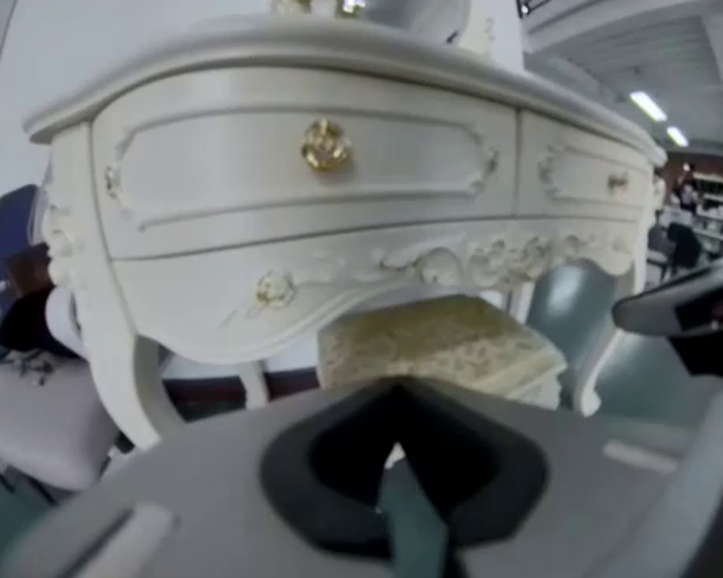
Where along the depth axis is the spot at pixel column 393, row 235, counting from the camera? Looks like 18.9 centimetres.
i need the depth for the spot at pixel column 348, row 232 Estimated at 17.7 centimetres.
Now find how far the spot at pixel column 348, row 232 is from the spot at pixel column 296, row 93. Close to 10.4 centimetres.
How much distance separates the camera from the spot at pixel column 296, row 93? Its depth is about 12.5 centimetres.
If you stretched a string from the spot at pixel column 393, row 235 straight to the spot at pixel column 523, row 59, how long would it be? Around 90.5 centimetres, point to point.
